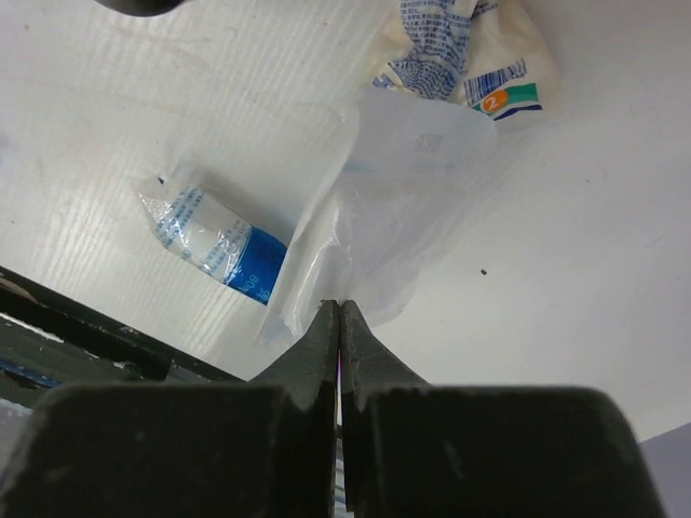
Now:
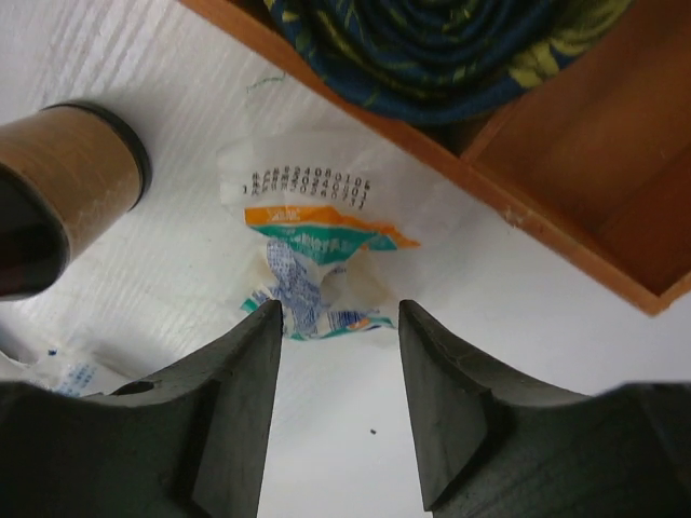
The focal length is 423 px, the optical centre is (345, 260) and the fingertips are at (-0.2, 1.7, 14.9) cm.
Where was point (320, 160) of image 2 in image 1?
out of view
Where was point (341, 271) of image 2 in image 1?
[487, 9]
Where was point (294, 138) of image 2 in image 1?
out of view
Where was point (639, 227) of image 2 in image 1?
out of view
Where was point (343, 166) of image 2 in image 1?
out of view
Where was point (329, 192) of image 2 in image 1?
out of view
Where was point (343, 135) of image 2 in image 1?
out of view
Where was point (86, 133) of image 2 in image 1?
out of view
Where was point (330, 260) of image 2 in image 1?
out of view
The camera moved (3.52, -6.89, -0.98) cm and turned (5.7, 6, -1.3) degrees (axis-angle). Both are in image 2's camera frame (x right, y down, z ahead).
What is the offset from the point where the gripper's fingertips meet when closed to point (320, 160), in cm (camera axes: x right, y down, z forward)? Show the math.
Match in image 1: out of view, so can't triangulate
Estimated depth ≈ 14.1 cm
Right of the camera = (x − centre x) × depth / focal length = (320 − 345) × 14.1 / 423 = -0.8 cm
Down from the camera = (y − centre y) × depth / focal length = (160 − 260) × 14.1 / 423 = -3.3 cm
From the fingertips = (right, down, depth) − fingertips = (-0.8, -3.3, 14.1) − (-0.2, 1.7, 14.9) = (-0.6, -5.0, -0.8) cm
Is that point where the fingertips would close? no
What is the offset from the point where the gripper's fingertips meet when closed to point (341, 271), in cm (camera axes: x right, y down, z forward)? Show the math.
Match in image 1: (487, 9)
Lens distortion: small
With the camera's turn undone = (487, 9) rotated by (-5.7, -6, 1.3) degrees = (438, 71)
Disparity in y = 71 − 271 = -200 px
Pixels from centre = 71 − 260 = -189 px
Depth = (focal length × move down − pixels from centre × move ahead) / disparity = (423 × (-6.89) − (-189) × (-0.98)) / (-200) = (-2914.47 − 185.22) / (-200) = -3099.69 / (-200) = 15.5 cm
Right of the camera = (x − centre x) × depth / focal length = (341 − 345) × 15.5 / 423 = -0.1 cm
Down from the camera = (y − centre y) × depth / focal length = (271 − 260) × 15.5 / 423 = 0.4 cm
From the fingertips = (right, down, depth) − fingertips = (-0.1, 0.4, 15.5) − (-0.2, 1.7, 14.9) = (0.1, -1.3, 0.6) cm
Is that point where the fingertips would close? maybe
